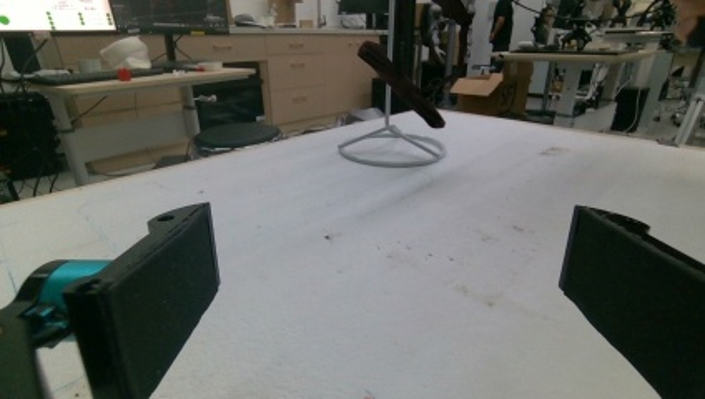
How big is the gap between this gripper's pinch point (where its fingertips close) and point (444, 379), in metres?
0.09

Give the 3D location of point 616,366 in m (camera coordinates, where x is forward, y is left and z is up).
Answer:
(0.163, -0.120, -0.076)

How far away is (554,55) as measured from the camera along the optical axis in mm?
1712

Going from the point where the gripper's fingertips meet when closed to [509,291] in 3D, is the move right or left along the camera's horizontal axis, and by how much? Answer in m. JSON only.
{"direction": "right", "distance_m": 0.082}

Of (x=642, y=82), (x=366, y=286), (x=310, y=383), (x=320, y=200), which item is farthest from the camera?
(x=642, y=82)

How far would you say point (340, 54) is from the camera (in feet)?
10.40

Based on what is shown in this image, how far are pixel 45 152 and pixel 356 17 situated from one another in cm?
271.2

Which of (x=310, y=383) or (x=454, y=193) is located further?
(x=454, y=193)

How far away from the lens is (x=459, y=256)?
9.63 inches

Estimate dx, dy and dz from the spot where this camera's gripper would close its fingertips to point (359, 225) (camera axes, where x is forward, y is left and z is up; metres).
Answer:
(0.173, 0.004, -0.013)

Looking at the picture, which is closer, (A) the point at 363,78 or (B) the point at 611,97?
(B) the point at 611,97

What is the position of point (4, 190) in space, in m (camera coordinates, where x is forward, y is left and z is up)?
(1.284, 1.248, 0.033)

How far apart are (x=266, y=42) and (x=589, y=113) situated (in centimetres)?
226.6

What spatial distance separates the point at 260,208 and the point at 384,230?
113 mm

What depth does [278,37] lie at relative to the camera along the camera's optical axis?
9.193 ft

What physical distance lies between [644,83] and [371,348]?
3298 millimetres

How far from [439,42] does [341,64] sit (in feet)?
3.20

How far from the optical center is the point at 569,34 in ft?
6.10

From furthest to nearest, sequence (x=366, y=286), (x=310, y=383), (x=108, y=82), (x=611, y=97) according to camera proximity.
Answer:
(x=611, y=97) → (x=108, y=82) → (x=366, y=286) → (x=310, y=383)

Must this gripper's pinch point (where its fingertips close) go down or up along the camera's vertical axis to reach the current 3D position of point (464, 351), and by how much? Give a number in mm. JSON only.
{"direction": "down", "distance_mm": 65}

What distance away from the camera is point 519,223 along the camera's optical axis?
0.941ft

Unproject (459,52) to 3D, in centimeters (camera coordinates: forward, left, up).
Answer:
(333.1, -99.0, 136.3)

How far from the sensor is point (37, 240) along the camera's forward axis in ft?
0.88

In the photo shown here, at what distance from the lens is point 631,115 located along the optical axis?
2640 mm

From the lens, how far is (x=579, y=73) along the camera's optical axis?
1712mm

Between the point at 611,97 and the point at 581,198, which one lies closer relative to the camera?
the point at 581,198

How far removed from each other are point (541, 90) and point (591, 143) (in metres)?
3.30
